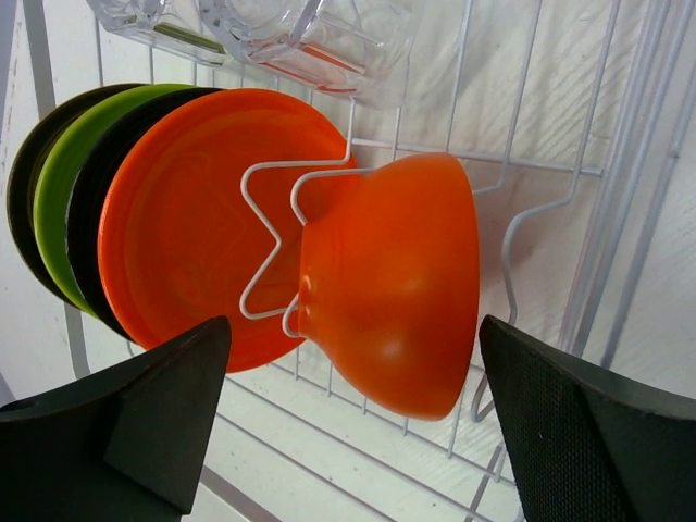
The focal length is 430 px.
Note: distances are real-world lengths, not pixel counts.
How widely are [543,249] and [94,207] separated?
0.213m

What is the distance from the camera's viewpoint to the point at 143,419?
90 millimetres

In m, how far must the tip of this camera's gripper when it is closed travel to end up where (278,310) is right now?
0.096

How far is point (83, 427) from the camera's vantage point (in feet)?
0.232

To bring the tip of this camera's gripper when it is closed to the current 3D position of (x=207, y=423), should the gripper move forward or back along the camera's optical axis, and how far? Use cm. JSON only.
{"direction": "back", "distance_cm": 2.2}

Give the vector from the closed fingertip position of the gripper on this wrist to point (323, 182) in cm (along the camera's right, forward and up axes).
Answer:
(-1.5, 6.6, 6.1)

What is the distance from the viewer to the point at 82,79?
417 mm

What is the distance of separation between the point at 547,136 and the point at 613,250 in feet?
0.206

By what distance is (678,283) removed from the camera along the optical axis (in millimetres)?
189

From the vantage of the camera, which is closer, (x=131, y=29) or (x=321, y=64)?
(x=321, y=64)

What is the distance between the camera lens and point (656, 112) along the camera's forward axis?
18.0 centimetres

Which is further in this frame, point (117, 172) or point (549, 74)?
point (549, 74)

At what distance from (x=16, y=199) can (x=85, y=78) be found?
0.263 m

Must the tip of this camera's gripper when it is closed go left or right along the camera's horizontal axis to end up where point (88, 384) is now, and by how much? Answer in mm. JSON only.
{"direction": "left", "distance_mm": 54}

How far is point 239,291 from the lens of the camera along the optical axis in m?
0.230

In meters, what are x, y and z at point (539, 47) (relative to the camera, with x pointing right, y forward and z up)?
(0.086, 0.199, 0.104)

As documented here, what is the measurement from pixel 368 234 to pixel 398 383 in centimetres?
5.1

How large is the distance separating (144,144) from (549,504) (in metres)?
0.184

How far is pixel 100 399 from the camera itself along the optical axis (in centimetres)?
7.8

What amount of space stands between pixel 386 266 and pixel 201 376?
65 millimetres

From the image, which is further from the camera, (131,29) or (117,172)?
(131,29)

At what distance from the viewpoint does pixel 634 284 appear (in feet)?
0.652

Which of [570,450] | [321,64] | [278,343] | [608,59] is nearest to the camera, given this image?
[570,450]

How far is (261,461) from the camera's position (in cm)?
39.3

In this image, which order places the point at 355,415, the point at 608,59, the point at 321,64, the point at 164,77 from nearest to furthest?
1. the point at 321,64
2. the point at 608,59
3. the point at 355,415
4. the point at 164,77

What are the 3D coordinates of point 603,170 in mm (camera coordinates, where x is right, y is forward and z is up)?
(114, 196, 45)

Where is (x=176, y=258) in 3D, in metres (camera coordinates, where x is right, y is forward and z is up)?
(-0.087, 0.206, 0.005)
